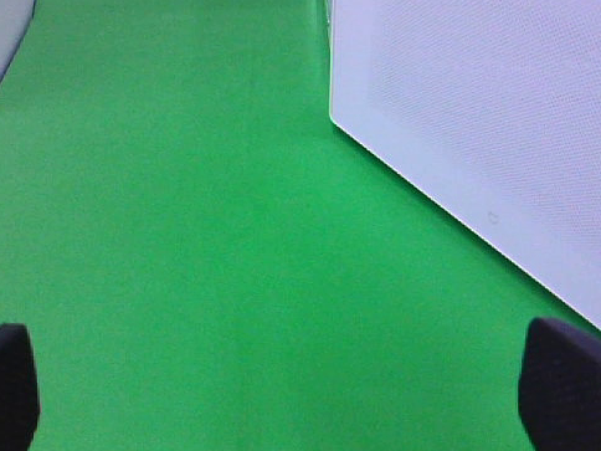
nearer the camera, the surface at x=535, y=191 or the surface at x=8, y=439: the surface at x=8, y=439
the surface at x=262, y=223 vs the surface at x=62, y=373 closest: the surface at x=62, y=373
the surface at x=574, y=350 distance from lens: 10.5 centimeters
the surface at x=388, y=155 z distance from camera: 50.4 centimeters
